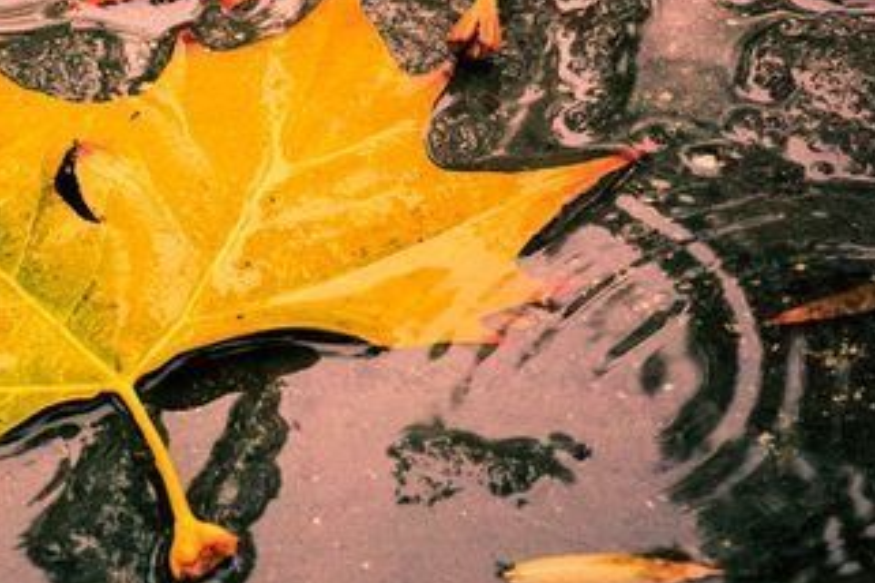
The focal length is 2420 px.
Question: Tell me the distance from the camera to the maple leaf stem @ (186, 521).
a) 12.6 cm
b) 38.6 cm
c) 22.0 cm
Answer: b

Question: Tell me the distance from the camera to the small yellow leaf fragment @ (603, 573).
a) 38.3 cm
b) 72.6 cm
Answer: a

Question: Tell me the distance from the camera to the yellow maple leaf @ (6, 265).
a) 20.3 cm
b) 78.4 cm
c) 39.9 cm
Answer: c

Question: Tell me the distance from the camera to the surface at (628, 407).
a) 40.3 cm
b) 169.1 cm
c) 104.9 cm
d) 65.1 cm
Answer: a

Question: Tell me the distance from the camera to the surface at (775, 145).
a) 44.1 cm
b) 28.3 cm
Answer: a

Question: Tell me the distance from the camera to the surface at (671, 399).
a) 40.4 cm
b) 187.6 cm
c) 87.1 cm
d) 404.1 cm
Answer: a

